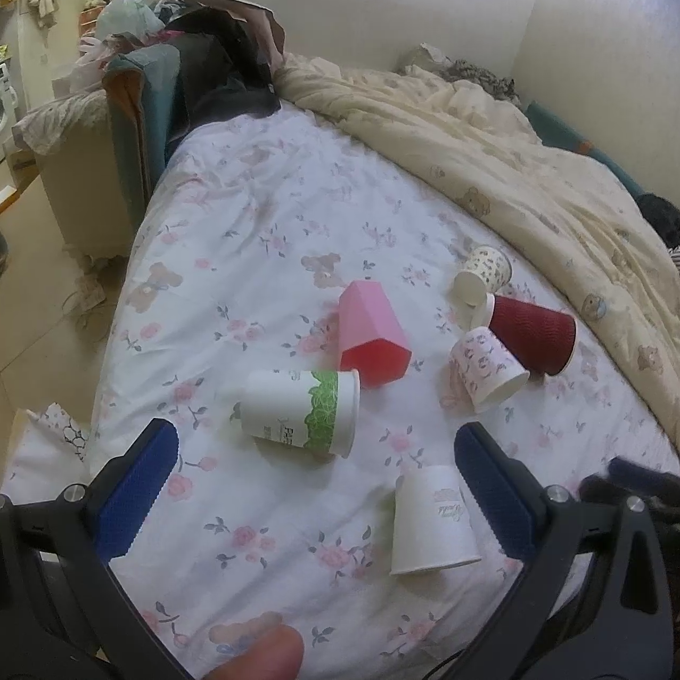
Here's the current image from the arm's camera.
<question>Answer up or down. In the frame, which way is the small printed cup at (481, 275) from the green-banded cup at (300, 410)?
Options: down | up</question>
<answer>up</answer>
<question>Is the pink cup at (371, 334) too wide for the robot's fingers, which open to 0.036 m?
Options: Yes | No</question>
<answer>Yes</answer>
<question>which direction does the pink cup at (371, 334) need to be dragged to reach the pink-patterned cup at (489, 369), right or left?
Options: right | left</question>
<answer>right</answer>
